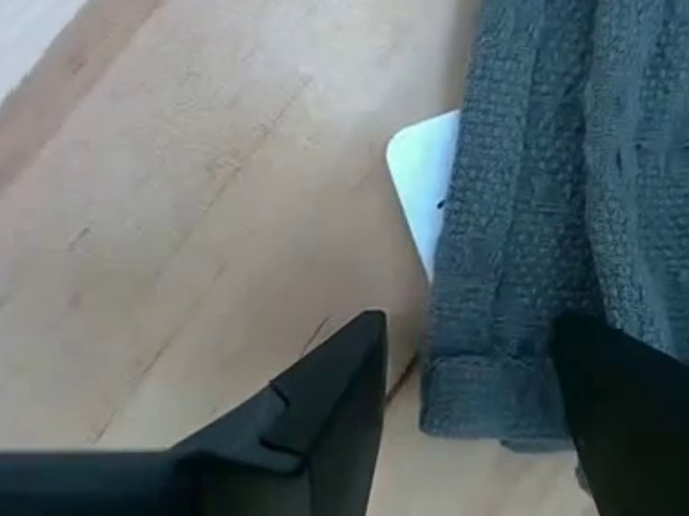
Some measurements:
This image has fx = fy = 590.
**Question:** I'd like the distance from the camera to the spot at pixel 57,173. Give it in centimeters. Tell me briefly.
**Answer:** Estimated at 10.2cm.

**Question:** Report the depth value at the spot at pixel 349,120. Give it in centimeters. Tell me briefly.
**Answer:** Looks like 10.6cm.

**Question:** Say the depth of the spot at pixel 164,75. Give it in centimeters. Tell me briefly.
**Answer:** Around 10.2cm.

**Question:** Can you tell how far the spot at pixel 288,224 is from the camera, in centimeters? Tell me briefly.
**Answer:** It's roughly 10.7cm from the lens.

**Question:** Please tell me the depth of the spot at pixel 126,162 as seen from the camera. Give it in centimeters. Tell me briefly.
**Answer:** Its depth is about 10.3cm.

